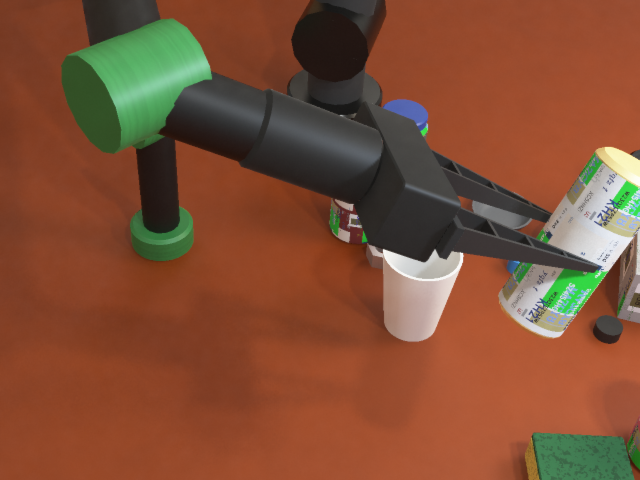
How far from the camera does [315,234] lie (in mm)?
1171

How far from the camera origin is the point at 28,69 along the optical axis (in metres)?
1.405

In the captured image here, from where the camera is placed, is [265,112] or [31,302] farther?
[31,302]

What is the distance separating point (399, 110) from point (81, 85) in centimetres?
71.7

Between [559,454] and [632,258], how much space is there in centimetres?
29.8

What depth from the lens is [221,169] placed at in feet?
4.121

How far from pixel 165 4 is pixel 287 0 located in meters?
0.212

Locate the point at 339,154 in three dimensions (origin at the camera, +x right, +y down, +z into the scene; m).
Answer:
(0.012, -0.050, 0.541)

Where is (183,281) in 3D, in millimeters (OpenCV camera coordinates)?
(-164, 50, 1097)

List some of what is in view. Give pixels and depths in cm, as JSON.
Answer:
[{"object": "cap", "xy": [607, 329], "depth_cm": 106.0}, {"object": "can", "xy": [581, 233], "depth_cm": 60.7}]

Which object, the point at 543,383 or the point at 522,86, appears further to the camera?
the point at 522,86

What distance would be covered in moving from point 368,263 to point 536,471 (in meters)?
0.347

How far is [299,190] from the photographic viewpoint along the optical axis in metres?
1.233

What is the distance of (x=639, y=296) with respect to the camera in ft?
3.489

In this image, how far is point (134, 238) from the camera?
1.109 m

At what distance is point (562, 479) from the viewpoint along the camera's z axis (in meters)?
0.880

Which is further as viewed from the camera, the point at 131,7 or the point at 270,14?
the point at 270,14

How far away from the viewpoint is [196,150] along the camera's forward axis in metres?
1.283
